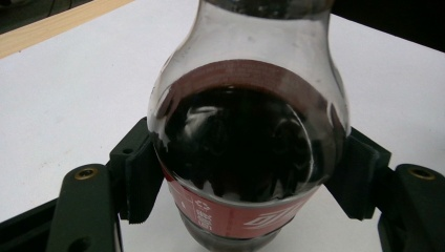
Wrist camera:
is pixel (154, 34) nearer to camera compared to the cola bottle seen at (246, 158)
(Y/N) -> N
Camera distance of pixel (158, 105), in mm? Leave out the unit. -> 75
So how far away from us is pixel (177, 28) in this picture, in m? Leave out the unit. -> 0.344
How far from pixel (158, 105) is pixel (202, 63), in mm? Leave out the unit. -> 21
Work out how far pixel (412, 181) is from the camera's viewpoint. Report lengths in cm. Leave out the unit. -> 6.5
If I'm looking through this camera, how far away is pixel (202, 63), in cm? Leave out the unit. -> 6.6
